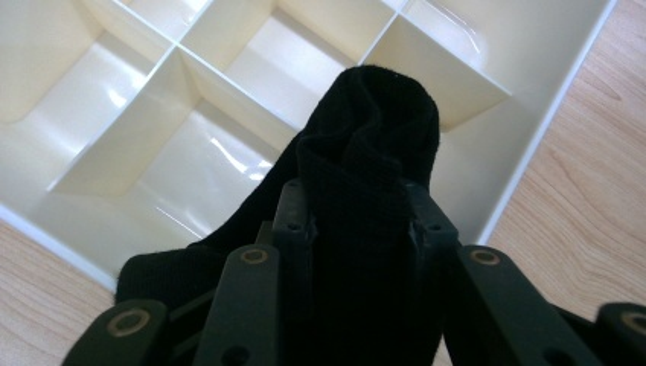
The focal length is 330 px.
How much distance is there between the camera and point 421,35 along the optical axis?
0.434ft

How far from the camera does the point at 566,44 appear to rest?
120mm

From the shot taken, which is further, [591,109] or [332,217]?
[591,109]

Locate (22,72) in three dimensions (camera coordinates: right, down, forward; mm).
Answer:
(-124, -45, 135)

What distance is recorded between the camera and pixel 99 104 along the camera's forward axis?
0.155 metres

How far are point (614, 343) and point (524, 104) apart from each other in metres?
0.091

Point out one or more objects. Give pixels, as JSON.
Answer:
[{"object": "black sock", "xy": [366, 189]}]

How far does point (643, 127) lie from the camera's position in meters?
0.202

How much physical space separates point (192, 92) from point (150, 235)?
65 millimetres

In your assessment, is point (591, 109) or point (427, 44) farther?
point (591, 109)

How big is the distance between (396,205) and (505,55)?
144 mm

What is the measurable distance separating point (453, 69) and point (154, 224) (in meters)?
0.147

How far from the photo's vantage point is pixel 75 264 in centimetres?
7.7

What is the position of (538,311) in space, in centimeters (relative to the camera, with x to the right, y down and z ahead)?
(3.5, 2.1, 5.4)

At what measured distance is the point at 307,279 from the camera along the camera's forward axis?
0.248 ft

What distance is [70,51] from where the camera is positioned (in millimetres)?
150

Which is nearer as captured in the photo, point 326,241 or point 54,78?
point 326,241

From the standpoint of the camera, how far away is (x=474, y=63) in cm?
18.7
